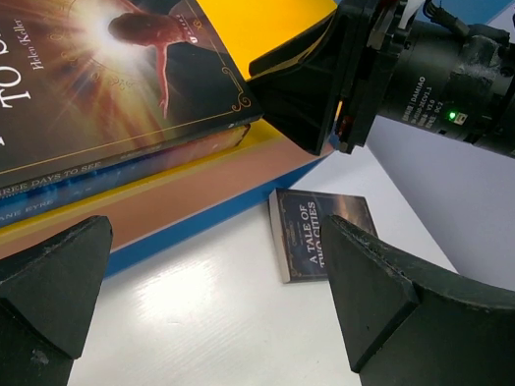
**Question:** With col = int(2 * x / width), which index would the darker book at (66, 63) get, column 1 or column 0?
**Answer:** column 0

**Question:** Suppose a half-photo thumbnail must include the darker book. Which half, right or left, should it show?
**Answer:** left

